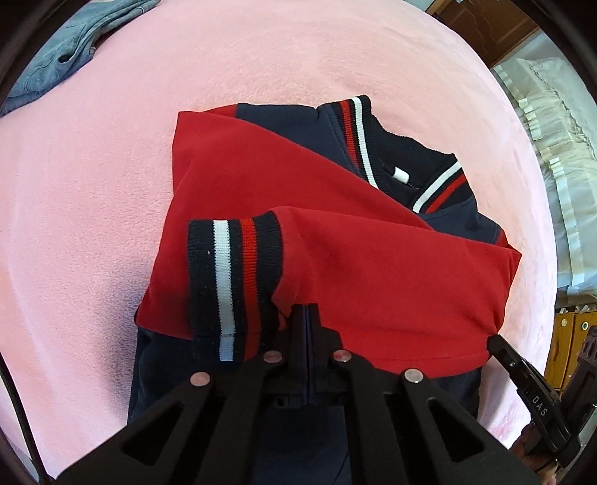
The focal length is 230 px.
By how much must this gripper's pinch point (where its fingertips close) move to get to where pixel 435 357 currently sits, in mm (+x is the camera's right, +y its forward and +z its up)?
(99, 0, -41)

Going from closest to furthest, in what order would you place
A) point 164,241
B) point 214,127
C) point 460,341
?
point 164,241 < point 214,127 < point 460,341

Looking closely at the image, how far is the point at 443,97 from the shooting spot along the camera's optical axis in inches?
8.24

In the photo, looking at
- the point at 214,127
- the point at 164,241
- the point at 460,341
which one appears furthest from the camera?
the point at 460,341

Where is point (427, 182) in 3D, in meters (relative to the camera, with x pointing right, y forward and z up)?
(0.103, 0.157, 0.056)

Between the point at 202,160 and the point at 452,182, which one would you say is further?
the point at 452,182

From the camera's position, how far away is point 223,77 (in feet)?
0.43

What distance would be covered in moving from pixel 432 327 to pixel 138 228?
0.19 m

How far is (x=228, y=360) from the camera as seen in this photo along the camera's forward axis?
0.332 ft

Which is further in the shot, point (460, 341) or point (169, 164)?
point (460, 341)

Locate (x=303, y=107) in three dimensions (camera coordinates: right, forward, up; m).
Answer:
(0.003, 0.132, 0.097)

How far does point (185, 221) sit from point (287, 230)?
50 millimetres

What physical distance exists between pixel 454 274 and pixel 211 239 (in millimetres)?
159

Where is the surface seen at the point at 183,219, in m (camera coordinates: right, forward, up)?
(-0.055, 0.100, 0.016)

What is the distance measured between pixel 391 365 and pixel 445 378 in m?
0.07

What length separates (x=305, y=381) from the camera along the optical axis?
0.06m

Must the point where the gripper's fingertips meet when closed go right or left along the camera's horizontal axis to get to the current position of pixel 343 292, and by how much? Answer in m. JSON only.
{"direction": "right", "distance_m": 0.024}

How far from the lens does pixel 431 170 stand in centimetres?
15.9

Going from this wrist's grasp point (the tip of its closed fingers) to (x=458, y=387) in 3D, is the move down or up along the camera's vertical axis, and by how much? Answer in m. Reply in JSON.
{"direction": "down", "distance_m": 0.084}

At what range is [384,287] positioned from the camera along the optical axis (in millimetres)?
123

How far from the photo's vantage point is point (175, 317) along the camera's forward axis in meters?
0.10

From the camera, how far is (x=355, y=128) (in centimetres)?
13.9

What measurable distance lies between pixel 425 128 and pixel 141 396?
0.30 m

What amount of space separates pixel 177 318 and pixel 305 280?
0.07 metres

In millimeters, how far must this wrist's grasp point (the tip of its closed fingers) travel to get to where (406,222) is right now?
92

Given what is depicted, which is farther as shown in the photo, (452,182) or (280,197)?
(452,182)

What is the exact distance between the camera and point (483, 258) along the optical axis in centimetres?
15.3
